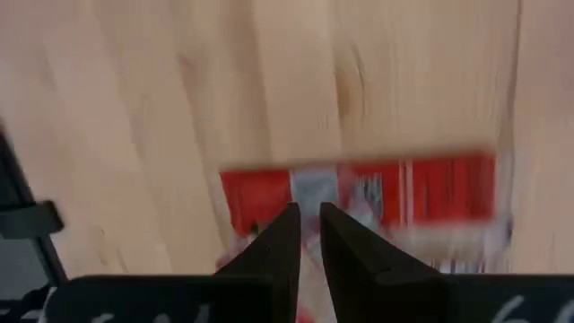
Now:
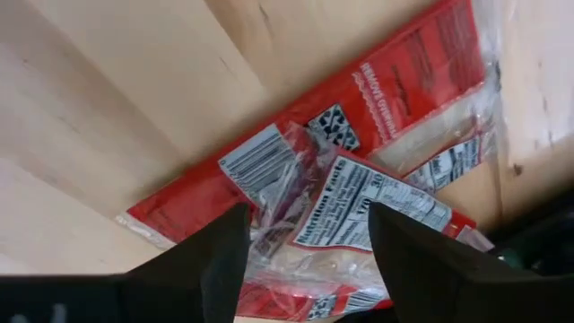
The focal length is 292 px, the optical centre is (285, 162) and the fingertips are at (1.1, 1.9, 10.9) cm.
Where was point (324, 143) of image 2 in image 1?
[360, 197]
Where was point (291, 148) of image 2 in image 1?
[338, 190]
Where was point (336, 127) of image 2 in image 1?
[373, 194]
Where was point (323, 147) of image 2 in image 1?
[358, 199]
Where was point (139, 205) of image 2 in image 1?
[229, 173]
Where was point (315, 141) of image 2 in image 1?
[355, 193]
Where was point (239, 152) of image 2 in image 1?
[304, 175]
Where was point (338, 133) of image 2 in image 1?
[372, 198]
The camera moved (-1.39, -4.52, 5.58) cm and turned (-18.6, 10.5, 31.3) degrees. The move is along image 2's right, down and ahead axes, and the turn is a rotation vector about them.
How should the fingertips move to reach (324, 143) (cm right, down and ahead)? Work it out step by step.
In image 1: (360, 197)
Lens distortion: small
Corrected for the turn = (360, 197) rotated by (18.6, -10.5, -31.3) degrees = (290, 76)
Parallax in y = 76 - 143 = -67 px
Pixels from centre = 76 - 162 = -86 px
Depth = (focal length * move down - pixels from centre * move ahead) / parallax = (292 * (-4.52) - (-86) * 5.58) / (-67) = (-1319.84 - (-479.88)) / (-67) = -839.96 / (-67) = 12.5 cm
Right of the camera = (x - centre x) * depth / focal length = (324 - 285) * 12.5 / 292 = 1.7 cm
Down from the camera = (y - centre y) * depth / focal length = (143 - 162) * 12.5 / 292 = -0.8 cm
Offset = (right, down, depth) - fingertips = (1.7, -0.8, 12.5) - (1.1, 1.9, 10.9) = (0.6, -2.7, 1.6) cm
Between the fingers? no
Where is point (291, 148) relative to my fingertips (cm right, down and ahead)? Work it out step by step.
In image 1: (338, 190)
Lens distortion: small
Corrected for the turn = (338, 190) rotated by (18.6, -10.5, -31.3) degrees = (268, 81)
Parallax in y = 81 - 148 = -67 px
Pixels from centre = 81 - 162 = -81 px
Depth = (focal length * move down - pixels from centre * move ahead) / parallax = (292 * (-4.52) - (-81) * 5.58) / (-67) = (-1319.84 - (-451.98)) / (-67) = -867.86 / (-67) = 13.0 cm
Right of the camera = (x - centre x) * depth / focal length = (291 - 285) * 13.0 / 292 = 0.3 cm
Down from the camera = (y - centre y) * depth / focal length = (148 - 162) * 13.0 / 292 = -0.6 cm
Offset = (right, down, depth) - fingertips = (0.3, -0.6, 13.0) - (1.1, 1.9, 10.9) = (-0.8, -2.5, 2.1) cm
Between the fingers? no
